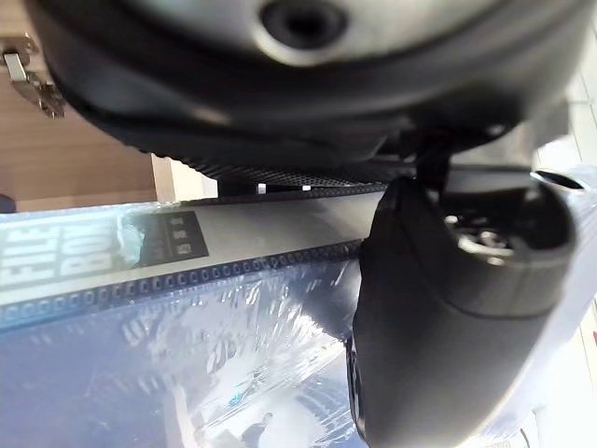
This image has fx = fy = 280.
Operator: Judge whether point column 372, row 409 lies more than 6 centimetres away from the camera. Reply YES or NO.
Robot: YES
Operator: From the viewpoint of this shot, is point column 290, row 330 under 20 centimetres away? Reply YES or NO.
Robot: YES
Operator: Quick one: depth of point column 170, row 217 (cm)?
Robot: It's 8.4 centimetres away.
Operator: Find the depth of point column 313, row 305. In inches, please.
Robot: Point column 313, row 305 sits about 3.5 inches away.
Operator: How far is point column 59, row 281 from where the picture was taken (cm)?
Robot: Looks like 6.5 centimetres.
